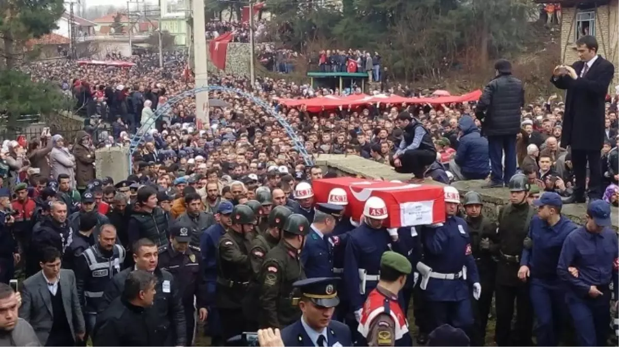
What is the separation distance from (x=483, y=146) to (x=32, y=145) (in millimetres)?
8712

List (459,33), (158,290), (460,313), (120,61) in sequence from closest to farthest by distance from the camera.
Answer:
1. (158,290)
2. (460,313)
3. (459,33)
4. (120,61)

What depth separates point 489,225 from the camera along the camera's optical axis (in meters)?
8.93

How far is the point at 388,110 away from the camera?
3042cm

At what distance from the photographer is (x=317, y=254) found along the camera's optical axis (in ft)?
26.0

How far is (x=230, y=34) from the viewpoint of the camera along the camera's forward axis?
55.2 meters

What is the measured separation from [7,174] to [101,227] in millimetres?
6819

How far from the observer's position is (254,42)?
189 feet

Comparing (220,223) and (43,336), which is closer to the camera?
(43,336)

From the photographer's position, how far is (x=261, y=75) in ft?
177

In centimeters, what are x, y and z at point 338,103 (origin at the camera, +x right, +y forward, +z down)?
(97, 3019, -240)

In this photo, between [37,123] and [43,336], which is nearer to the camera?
[43,336]

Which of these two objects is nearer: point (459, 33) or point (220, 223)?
point (220, 223)

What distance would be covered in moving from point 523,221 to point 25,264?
5.95m

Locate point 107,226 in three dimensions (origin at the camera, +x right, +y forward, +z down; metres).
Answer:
(-1.84, 8.05, 0.49)

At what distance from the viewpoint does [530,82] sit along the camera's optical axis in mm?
40906

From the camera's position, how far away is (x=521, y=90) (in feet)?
32.6

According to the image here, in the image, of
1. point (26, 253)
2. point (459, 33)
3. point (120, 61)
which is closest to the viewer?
point (26, 253)

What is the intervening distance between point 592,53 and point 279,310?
386 cm

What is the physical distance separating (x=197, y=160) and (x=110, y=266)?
861 cm

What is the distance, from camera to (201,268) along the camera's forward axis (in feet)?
29.2

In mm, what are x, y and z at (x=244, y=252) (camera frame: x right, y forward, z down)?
(-612, 8328, 745)

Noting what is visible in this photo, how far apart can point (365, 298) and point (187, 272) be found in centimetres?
187
